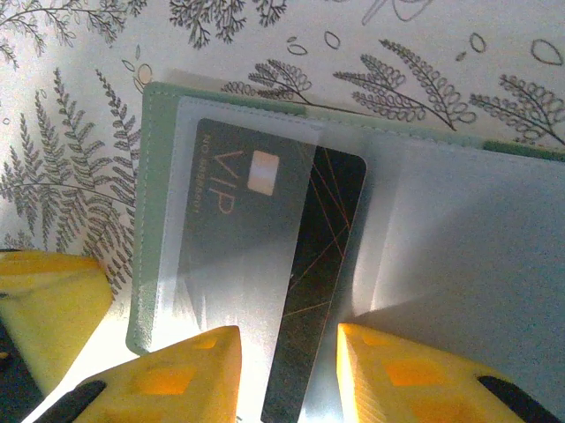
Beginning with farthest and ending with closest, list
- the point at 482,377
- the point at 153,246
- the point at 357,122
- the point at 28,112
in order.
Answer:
the point at 28,112 → the point at 153,246 → the point at 357,122 → the point at 482,377

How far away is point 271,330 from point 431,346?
4.6 cm

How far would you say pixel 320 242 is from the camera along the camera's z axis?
94mm

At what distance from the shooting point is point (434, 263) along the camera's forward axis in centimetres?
8.1

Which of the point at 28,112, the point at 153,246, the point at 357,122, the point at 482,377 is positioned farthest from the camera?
the point at 28,112

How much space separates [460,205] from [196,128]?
8.0 centimetres

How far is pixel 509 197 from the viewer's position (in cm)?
7.3

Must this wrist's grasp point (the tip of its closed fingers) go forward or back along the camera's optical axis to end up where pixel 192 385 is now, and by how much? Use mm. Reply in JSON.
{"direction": "back", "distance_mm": 30}

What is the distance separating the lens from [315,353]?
9.9 centimetres

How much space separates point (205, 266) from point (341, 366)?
0.178 feet

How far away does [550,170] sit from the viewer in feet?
0.228

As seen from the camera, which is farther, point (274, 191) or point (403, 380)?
point (274, 191)

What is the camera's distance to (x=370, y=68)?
87 millimetres

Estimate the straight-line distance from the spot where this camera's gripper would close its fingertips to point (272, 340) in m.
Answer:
0.014

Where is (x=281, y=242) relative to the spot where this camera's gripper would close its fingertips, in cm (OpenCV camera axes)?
(-0.2, -2.6, 0.7)

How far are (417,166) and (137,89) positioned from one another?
104mm

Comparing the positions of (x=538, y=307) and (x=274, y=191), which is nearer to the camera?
(x=538, y=307)

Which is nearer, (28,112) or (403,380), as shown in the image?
(403,380)

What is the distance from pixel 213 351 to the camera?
0.248 feet

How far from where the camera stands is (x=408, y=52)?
82 millimetres

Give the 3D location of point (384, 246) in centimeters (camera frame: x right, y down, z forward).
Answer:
(2.5, 0.9, 8.6)

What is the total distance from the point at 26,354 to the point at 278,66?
114mm

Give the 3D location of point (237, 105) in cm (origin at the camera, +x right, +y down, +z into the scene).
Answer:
(-1.4, -3.2, 10.3)

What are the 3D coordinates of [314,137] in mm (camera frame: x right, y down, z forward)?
(8, -19, 91)

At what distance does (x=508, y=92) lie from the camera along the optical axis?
0.243 ft

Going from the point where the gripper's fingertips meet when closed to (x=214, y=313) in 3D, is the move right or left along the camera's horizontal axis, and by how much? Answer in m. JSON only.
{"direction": "left", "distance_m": 0.025}
